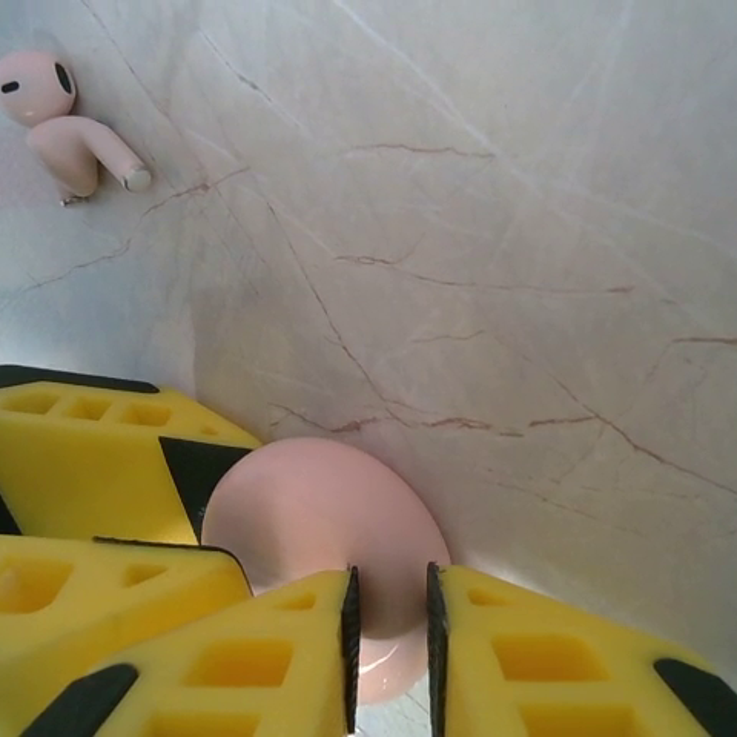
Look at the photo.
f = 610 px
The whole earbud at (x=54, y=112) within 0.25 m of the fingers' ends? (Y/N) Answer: Y
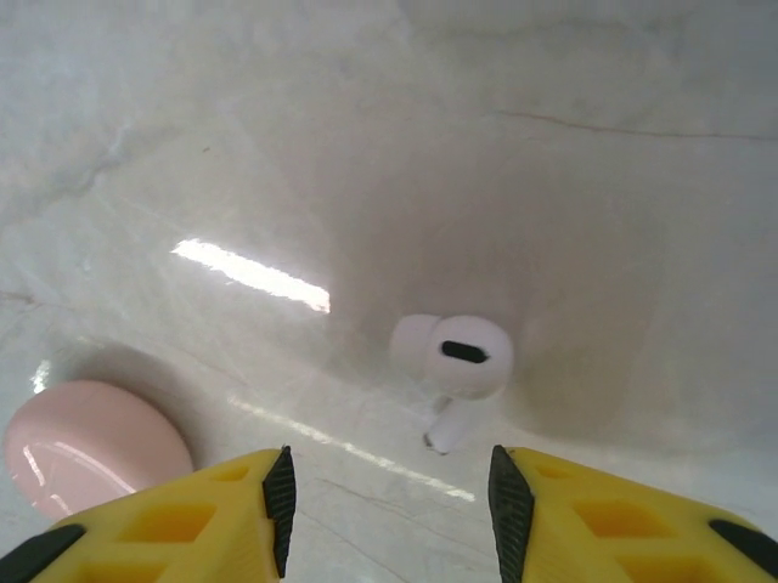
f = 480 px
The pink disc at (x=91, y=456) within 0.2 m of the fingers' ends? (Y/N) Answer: Y
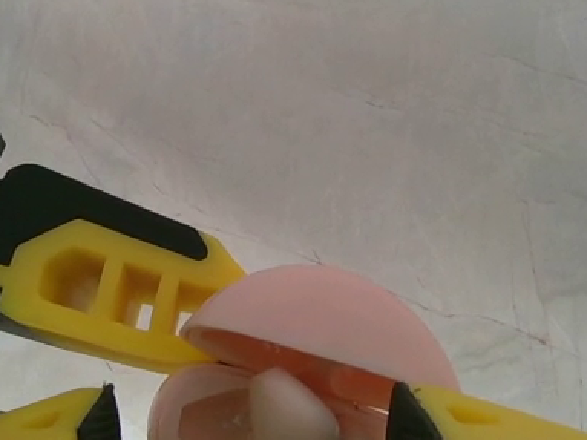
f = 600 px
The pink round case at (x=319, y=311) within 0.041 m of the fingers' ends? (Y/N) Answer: Y
